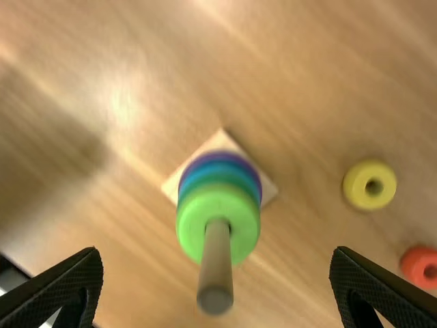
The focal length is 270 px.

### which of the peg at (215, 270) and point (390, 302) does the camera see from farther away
the peg at (215, 270)

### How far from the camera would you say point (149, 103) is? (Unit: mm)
about 267 mm

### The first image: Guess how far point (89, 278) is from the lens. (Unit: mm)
about 87 mm

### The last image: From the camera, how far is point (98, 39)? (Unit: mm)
about 258 mm

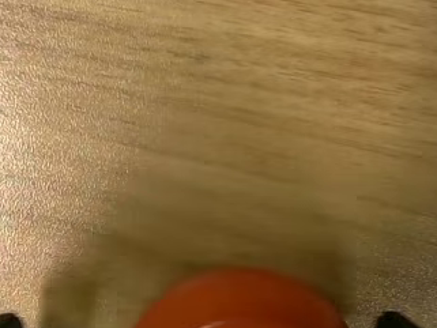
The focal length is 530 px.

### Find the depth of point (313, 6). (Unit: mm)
about 93 mm

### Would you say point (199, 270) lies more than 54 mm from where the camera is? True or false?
true

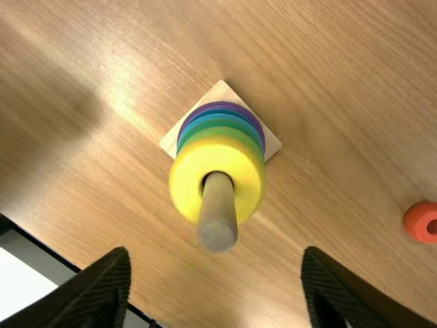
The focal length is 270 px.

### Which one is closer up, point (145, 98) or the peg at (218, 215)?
the peg at (218, 215)

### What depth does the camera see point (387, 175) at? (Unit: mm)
about 274 mm

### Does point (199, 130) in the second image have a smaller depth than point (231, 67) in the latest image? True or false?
true

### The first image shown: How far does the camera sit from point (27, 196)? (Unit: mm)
about 283 mm

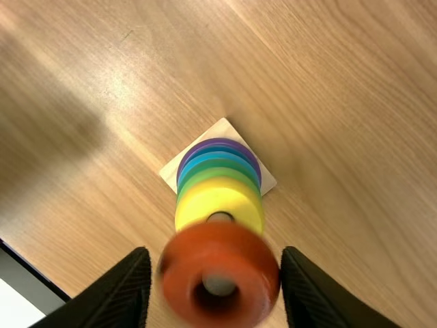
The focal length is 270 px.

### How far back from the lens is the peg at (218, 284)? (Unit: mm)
about 99 mm

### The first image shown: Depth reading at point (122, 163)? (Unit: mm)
about 276 mm

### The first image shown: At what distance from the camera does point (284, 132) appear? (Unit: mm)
about 269 mm

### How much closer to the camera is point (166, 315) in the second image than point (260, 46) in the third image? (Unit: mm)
156 mm

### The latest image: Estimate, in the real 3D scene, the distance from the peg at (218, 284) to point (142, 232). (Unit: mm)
about 206 mm

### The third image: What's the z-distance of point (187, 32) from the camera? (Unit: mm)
about 241 mm

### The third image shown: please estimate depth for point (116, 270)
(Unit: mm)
about 84 mm

